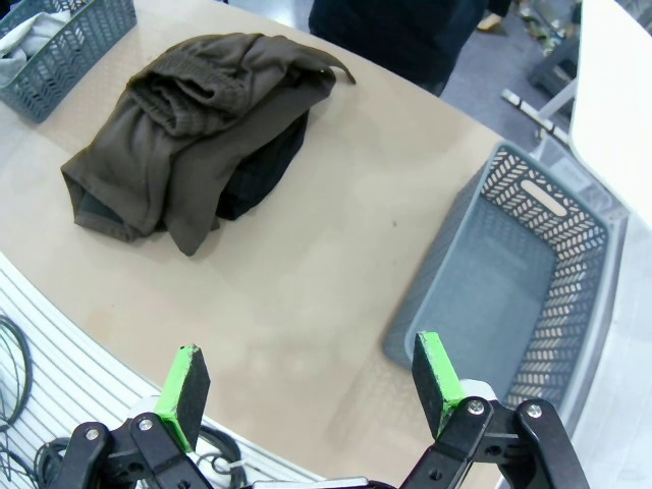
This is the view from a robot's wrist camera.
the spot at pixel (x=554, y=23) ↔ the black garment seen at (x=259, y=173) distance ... 3006 millimetres
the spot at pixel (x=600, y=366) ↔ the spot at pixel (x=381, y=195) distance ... 782 millimetres
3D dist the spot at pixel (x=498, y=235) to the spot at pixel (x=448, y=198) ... 96 millimetres
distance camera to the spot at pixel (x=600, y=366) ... 746 millimetres
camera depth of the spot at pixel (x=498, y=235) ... 517 millimetres
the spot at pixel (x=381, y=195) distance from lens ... 514 millimetres
